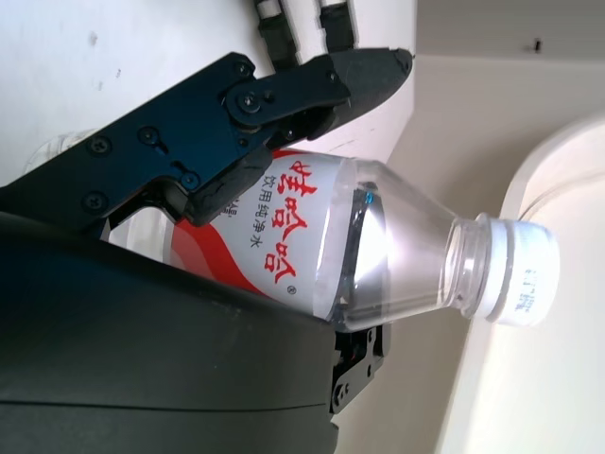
| less depth (the spot at [462, 383] vs the spot at [132, 96]) | the spot at [132, 96] |
| less depth (the spot at [262, 44] vs the spot at [566, 193]) | the spot at [262, 44] |
| less depth (the spot at [547, 426] vs the spot at [576, 179]) | the spot at [547, 426] |
